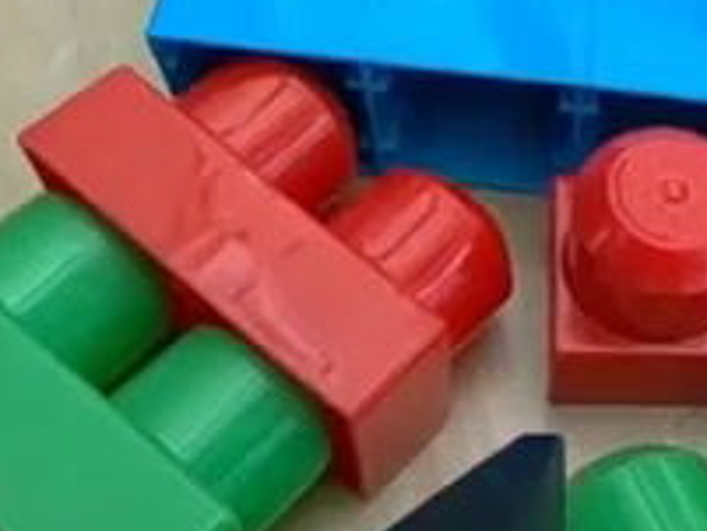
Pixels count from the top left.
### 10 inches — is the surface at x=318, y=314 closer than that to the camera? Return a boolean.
true

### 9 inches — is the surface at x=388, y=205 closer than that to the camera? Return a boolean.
true

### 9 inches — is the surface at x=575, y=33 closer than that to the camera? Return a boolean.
true

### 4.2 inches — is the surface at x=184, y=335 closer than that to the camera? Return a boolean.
false

